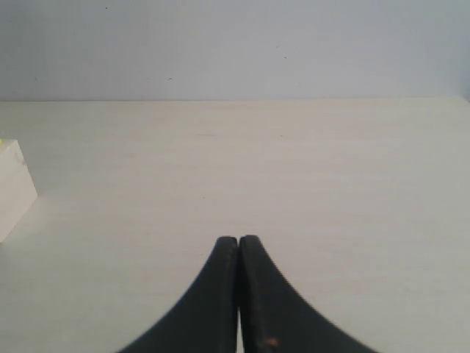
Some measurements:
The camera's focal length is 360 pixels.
- Looking at this frame, how far are the fingertips from the small pale wooden cube? In inches, please. Leave out the unit.
= 14.9
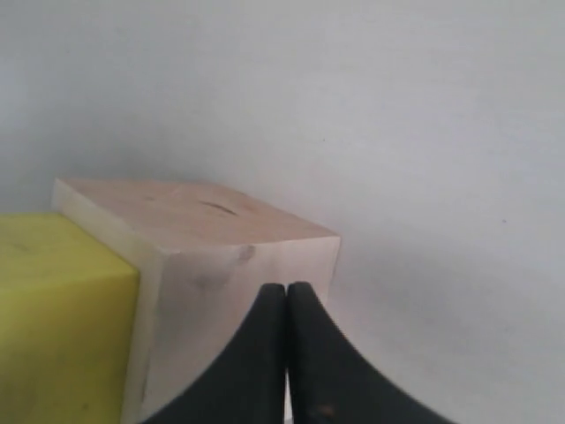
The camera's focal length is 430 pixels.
- Looking at this frame, how far are the fingertips from the small pale wooden cube at (205, 243)? In inches, please. Leave out the unit.
= 1.3
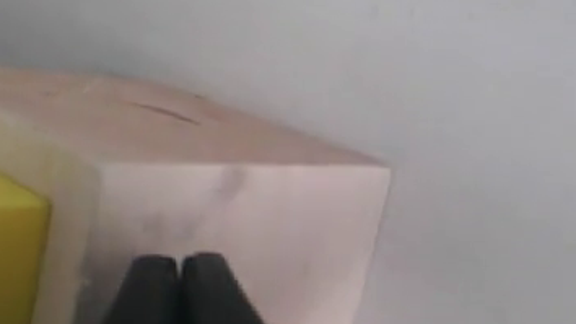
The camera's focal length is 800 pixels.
- Looking at this frame, how far are the fingertips from the small pale wooden cube? In inches, please. Leave out the unit.
= 0.9
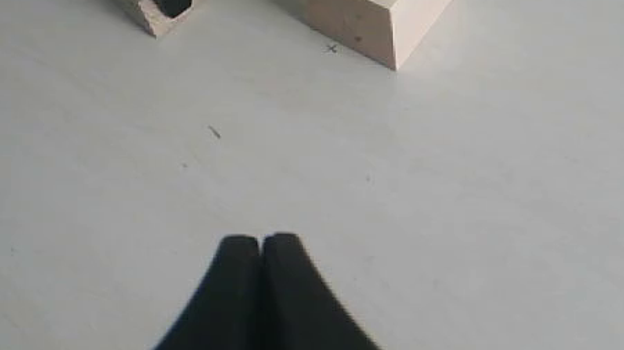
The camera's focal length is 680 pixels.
- Looking at this frame, how far are the fingertips from the grained light-wood cube at (379, 22)? In inches, please. Leave out the unit.
= 13.3
